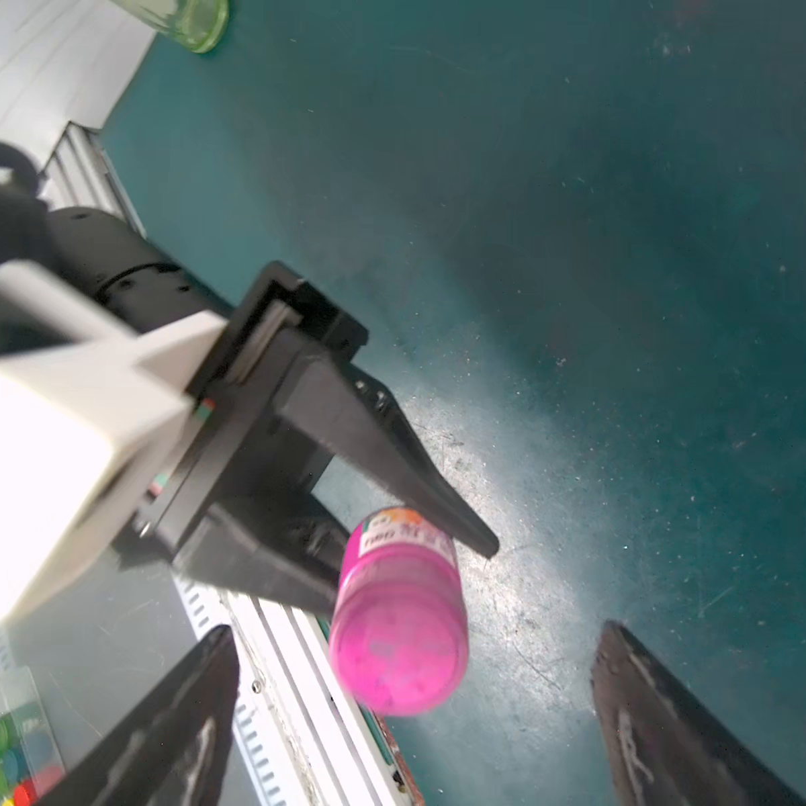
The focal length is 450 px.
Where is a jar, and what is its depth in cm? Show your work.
Pixel: (399, 614)
Edges: (334, 611), (467, 611)
Span in the image = 467 − 334 = 133 px
True span ≈ 3.2 cm
Depth = focal length × true span ÷ span in the image = 450 × 3.2 ÷ 133 = 10.8 cm
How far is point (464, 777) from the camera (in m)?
0.309
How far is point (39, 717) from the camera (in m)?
0.542
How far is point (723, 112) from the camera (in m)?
0.255
